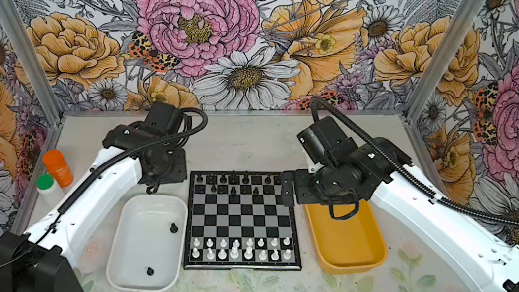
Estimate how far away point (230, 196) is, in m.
1.02
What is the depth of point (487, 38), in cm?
95.2
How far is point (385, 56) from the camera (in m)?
1.13
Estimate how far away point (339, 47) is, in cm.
110.5
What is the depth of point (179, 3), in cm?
99.6
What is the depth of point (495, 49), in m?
0.92
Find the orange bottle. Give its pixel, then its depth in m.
(56, 162), 0.994 m
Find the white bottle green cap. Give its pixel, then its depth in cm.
(48, 193), 95.0 cm
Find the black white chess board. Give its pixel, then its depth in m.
(233, 220), 0.981 m
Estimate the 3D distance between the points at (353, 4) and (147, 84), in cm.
65.0
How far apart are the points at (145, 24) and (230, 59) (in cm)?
26.6
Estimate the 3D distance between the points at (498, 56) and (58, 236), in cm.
104.1
